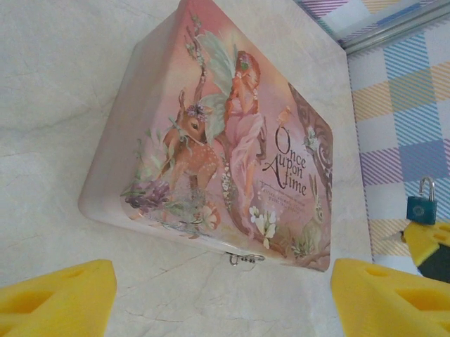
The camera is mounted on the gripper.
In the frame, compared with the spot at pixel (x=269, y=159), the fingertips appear lower.
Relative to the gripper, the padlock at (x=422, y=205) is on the right.
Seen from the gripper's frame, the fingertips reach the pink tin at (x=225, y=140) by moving 0.00 m right, 0.00 m up and 0.12 m forward.
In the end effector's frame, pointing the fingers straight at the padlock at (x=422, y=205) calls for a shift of 0.21 m right and 0.08 m down.
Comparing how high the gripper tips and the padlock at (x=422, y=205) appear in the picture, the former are lower.
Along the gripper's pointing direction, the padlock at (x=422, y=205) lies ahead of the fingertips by 0.17 m.
